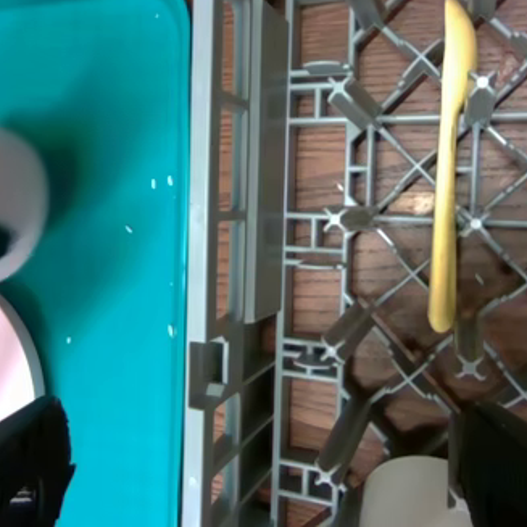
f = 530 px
Your fingertips get to the white cup if you move the hand 6.5 cm to the right, 12.8 cm down and 8.6 cm forward.
The gripper's remaining advance to be level with the yellow spoon is 16.2 cm.
For the fingertips to be even with the grey dish rack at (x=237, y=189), the arm must advance 16.7 cm.
